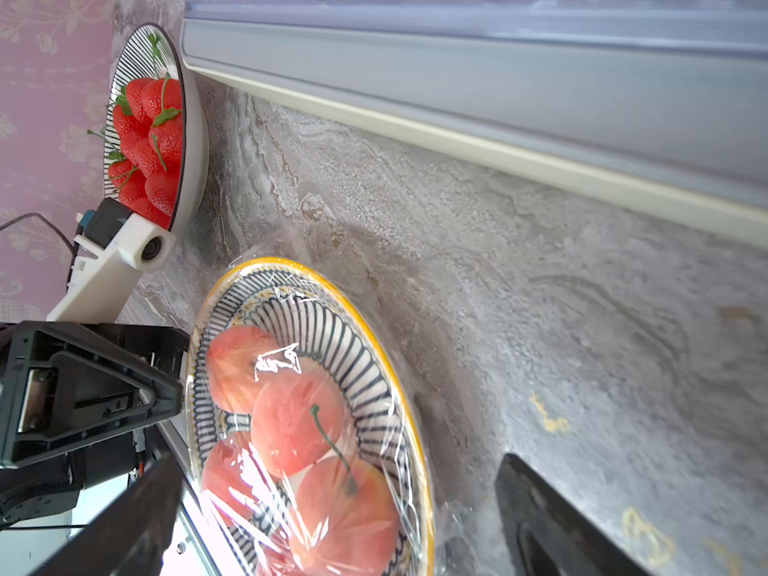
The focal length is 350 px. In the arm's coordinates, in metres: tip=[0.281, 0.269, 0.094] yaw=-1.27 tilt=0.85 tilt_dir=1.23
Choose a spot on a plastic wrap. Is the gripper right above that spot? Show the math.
Plastic wrap: pixel (310, 466)
Going straight down, the gripper lands at: (461, 398)
Error right in the image ≈ -0.058 m
Error up in the image ≈ -0.034 m
Image right, in the arm's axes = (cos(yaw), sin(yaw)) = (cos(-1.27), sin(-1.27)) = (0.296, -0.955)
Image up, in the arm's axes = (-sin(yaw), cos(yaw)) = (0.955, 0.296)
Move = error right × image right + error up × image up = -0.058 × (0.296, -0.955) + (-0.034) × (0.955, 0.296) = (-0.050, 0.045) m
New position = tip + move = (0.281, 0.269) + (-0.050, 0.045) = (0.231, 0.314) m
Length of the move = √((-0.050)² + 0.045²) = 0.067 m
Lined up (within 0.02 m)? 0.067 ≥ 0.02, so no
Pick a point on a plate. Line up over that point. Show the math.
Plate: pixel (269, 293)
Going straight down, the gripper lands at: (461, 398)
Error right in the image ≈ -0.116 m
Error up in the image ≈ 0.041 m
Image right, in the arm's axes = (cos(yaw), sin(yaw)) = (cos(-1.27), sin(-1.27)) = (0.296, -0.955)
Image up, in the arm's axes = (-sin(yaw), cos(yaw)) = (0.955, 0.296)
Move = error right × image right + error up × image up = -0.116 × (0.296, -0.955) + 0.041 × (0.955, 0.296) = (0.005, 0.123) m
New position = tip + move = (0.281, 0.269) + (0.005, 0.123) = (0.286, 0.392) m
Length of the move = √(0.005² + 0.123²) = 0.123 m
Lined up before moving (within 0.02 m)? 0.123 ≥ 0.02, so no
